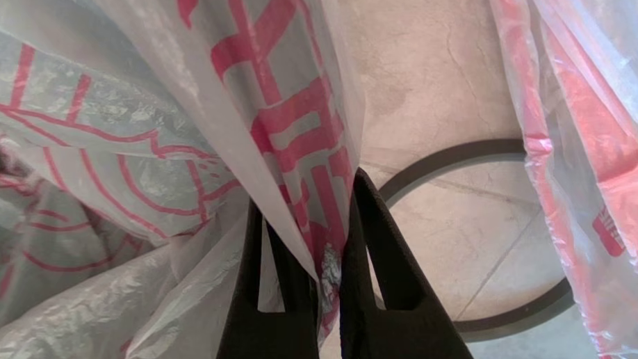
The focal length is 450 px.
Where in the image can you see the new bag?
[263,78]

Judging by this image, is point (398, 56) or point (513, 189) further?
point (513, 189)

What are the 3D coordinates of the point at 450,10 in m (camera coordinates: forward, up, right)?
(0.325, 0.119, 0.091)

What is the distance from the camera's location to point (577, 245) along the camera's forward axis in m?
0.36

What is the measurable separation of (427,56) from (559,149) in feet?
0.39

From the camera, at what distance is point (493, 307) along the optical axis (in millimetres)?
522

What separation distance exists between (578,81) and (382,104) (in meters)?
0.15

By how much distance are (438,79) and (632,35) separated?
146mm

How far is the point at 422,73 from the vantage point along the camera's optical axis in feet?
1.16

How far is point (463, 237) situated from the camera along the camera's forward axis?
457mm

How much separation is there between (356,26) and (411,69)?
5.6 cm

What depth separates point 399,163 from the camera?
40.1 cm

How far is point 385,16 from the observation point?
0.32m

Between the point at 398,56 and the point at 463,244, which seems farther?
the point at 463,244

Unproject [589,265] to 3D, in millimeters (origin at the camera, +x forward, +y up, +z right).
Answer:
(355, -66, 204)

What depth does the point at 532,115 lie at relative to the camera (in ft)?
1.10

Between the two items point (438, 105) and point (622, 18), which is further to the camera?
point (438, 105)

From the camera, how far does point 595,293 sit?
0.35m
